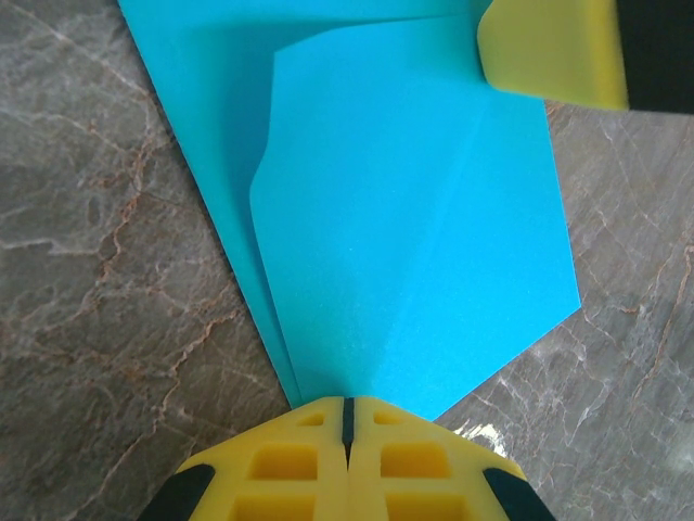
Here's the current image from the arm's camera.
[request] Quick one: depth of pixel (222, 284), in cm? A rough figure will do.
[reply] around 8 centimeters
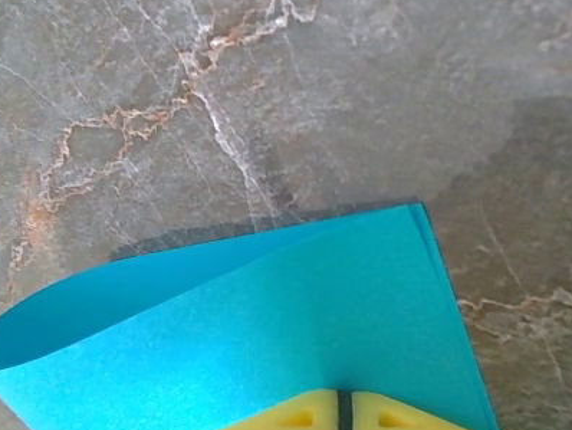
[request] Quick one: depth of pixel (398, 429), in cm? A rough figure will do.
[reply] around 7 centimeters
